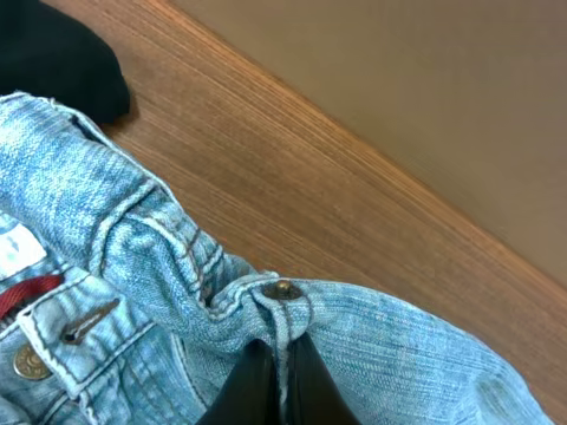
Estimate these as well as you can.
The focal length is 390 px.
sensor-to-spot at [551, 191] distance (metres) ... 0.252
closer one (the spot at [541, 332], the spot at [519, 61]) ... spot at [519, 61]
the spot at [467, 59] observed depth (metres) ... 0.199
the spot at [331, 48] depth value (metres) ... 0.230
